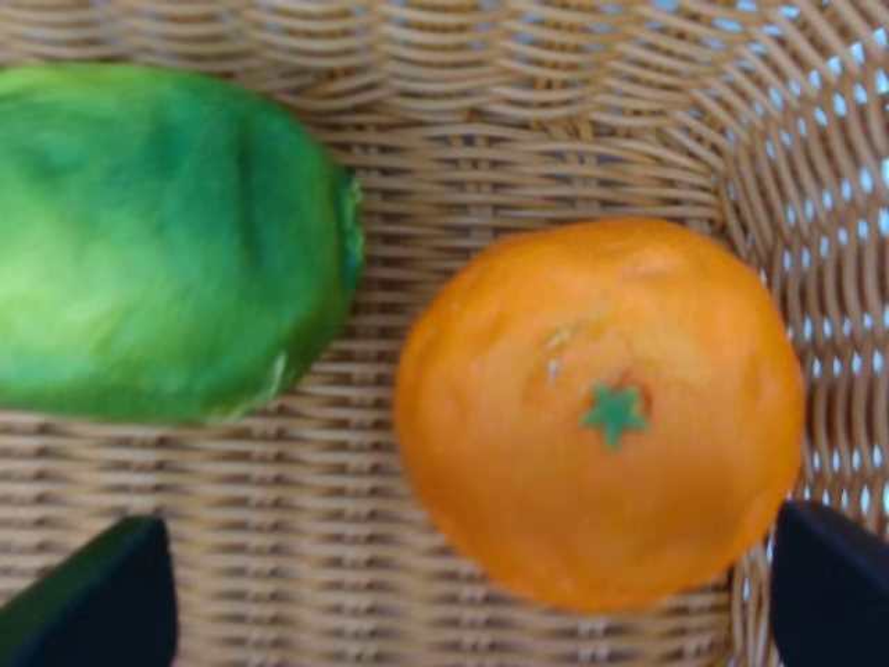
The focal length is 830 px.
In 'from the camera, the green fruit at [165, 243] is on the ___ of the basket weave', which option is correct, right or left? left
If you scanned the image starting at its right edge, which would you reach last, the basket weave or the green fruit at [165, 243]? the green fruit
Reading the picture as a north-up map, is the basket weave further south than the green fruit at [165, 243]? no
